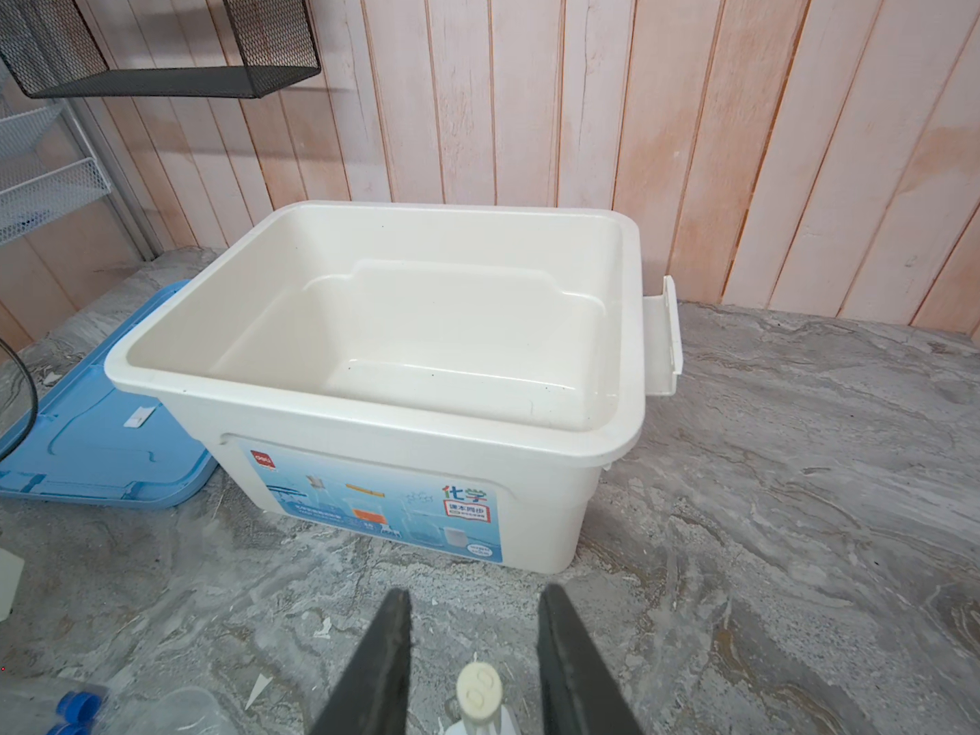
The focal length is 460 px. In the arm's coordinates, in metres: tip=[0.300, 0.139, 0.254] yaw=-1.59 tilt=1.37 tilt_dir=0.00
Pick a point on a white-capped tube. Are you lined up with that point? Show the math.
White-capped tube: at (478, 686)
Where the gripper would land if lowered vertically: (493, 732)
Error right in the picture ≈ -0.004 m
Error up in the picture ≈ 0.011 m
Picture right, in the arm's axes = (cos(yaw), sin(yaw)) = (cos(-1.59), sin(-1.59)) = (-0.019, -1.000)
Picture up, in the arm's axes = (-sin(yaw), cos(yaw)) = (1.000, -0.019)
Move = error right × picture right + error up × picture up = -0.004 × (-0.019, -1.000) + 0.011 × (1.000, -0.019) = (0.011, 0.004) m
New position = tip + move = (0.300, 0.139) + (0.011, 0.004) = (0.311, 0.143) m
Length of the move = √(0.011² + 0.004²) = 0.012 m
Lined up (within 0.02 m)? 0.012 < 0.02, so yes
